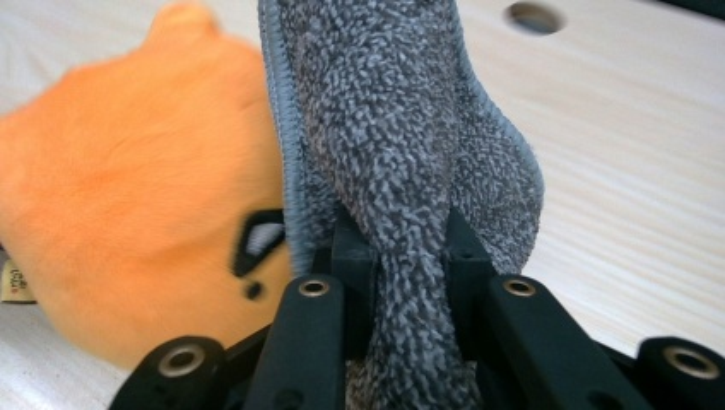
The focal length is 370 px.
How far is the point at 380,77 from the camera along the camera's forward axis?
8.9 cm

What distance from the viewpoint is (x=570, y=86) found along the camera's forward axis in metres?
0.284

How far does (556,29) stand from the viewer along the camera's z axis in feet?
1.058

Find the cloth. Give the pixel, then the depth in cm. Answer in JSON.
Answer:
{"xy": [402, 128], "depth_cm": 8.4}

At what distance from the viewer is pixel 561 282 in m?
0.201

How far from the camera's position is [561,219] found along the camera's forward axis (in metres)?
0.221

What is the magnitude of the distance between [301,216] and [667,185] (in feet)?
0.849

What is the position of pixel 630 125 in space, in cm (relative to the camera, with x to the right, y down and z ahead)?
(19.3, -5.7, 26.5)

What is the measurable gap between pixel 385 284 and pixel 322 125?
0.040 metres

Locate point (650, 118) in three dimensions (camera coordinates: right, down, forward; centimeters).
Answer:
(21.1, -6.3, 27.0)

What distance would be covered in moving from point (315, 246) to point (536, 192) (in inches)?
3.58

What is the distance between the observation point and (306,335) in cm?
5.8

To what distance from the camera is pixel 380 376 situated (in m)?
0.071

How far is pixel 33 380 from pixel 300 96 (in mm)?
183

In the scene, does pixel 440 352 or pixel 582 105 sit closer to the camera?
pixel 440 352

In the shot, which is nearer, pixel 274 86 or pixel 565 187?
pixel 274 86

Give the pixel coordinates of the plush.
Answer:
(129, 222)

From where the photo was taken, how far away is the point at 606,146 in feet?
0.833

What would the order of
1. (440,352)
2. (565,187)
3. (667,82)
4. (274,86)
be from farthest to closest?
(667,82)
(565,187)
(274,86)
(440,352)
